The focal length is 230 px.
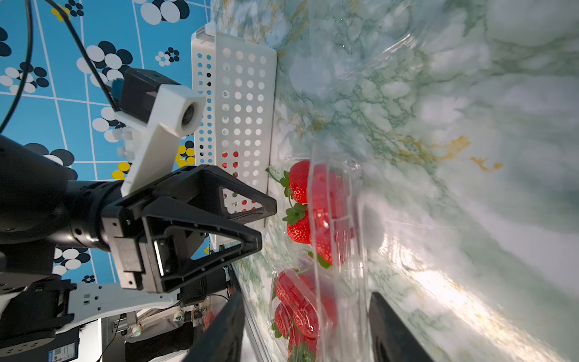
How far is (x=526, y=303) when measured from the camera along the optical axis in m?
0.10

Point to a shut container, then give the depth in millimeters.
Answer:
[300, 322], 227 millimeters

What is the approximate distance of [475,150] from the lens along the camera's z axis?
115 millimetres

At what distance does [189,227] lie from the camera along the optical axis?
0.17m

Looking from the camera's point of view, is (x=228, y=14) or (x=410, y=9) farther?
(x=228, y=14)

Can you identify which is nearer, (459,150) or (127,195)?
(459,150)

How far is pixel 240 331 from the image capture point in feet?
0.30

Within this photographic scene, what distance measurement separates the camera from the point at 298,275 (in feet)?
0.85

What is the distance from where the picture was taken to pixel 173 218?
16.2 centimetres

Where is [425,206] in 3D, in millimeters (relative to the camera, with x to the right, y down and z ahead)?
(86, 15, 140)

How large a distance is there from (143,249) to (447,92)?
0.22 meters

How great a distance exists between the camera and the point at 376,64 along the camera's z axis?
16.1 centimetres

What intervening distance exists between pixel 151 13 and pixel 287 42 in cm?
56.4

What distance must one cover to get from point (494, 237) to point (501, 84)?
7.0 cm

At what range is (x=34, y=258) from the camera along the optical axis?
0.696 feet

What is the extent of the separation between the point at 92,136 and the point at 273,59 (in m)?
0.64

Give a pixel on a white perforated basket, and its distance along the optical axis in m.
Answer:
[240,111], 0.290 m

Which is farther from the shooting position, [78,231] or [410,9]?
[78,231]

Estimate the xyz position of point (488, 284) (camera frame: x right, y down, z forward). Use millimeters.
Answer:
(104, 50, 115)
